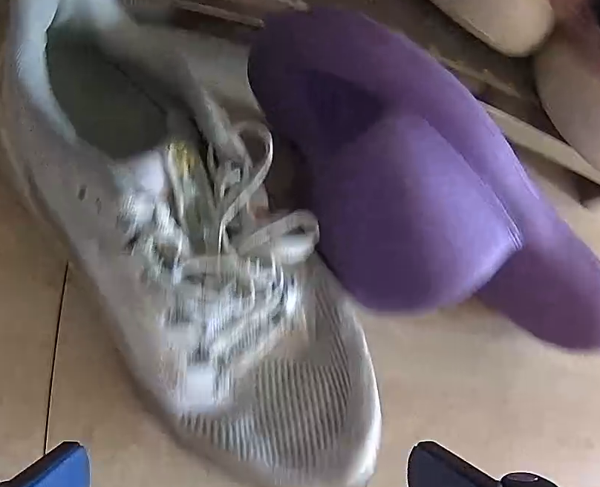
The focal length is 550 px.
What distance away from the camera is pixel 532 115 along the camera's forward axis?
0.267 meters

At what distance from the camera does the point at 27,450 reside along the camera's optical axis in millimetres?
173

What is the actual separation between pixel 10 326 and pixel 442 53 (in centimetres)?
22.4

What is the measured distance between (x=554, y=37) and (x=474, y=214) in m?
0.140

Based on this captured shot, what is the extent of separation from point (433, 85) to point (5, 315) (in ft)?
0.570

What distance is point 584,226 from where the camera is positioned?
1.126 feet

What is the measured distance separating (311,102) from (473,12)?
0.126m

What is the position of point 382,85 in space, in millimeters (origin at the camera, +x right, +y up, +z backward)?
(27, 51, -171)

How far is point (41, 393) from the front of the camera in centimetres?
18.3

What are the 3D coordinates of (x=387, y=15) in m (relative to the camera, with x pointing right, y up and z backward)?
(0.042, 0.107, -0.239)

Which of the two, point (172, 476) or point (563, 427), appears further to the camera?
point (563, 427)

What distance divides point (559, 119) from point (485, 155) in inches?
4.98

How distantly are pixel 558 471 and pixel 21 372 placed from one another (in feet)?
0.938

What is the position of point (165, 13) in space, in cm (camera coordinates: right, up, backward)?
(-5.3, 9.6, -20.8)

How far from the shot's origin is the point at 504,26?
246 mm

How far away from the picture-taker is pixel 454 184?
0.174m

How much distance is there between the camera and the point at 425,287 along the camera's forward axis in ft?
0.587

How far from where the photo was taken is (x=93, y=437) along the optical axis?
0.185 m

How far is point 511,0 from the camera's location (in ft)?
0.769
